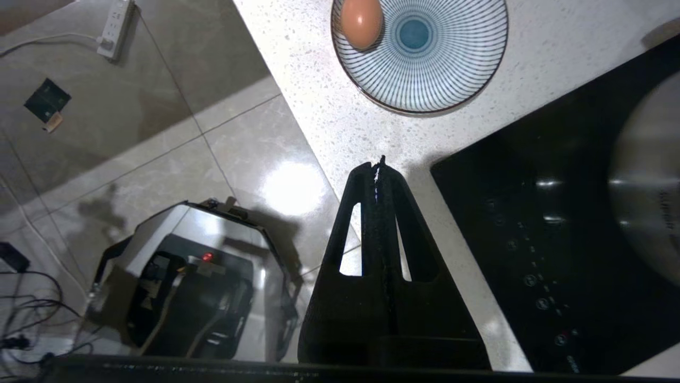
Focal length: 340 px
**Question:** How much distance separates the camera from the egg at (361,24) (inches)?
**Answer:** Roughly 12.9 inches.

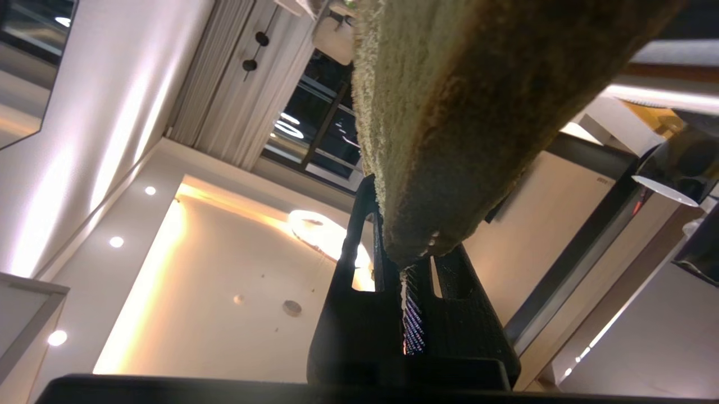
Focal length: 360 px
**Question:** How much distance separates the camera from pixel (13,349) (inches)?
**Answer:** Roughly 20.4 inches.

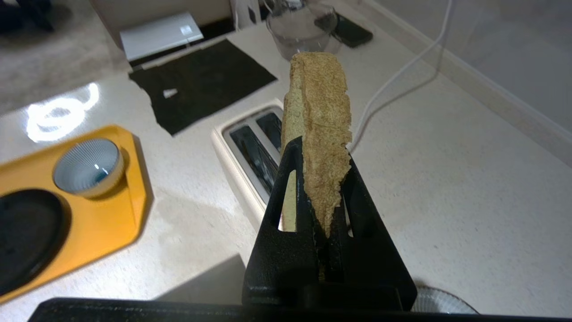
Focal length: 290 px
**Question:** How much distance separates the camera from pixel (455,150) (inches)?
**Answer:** Roughly 21.7 inches.

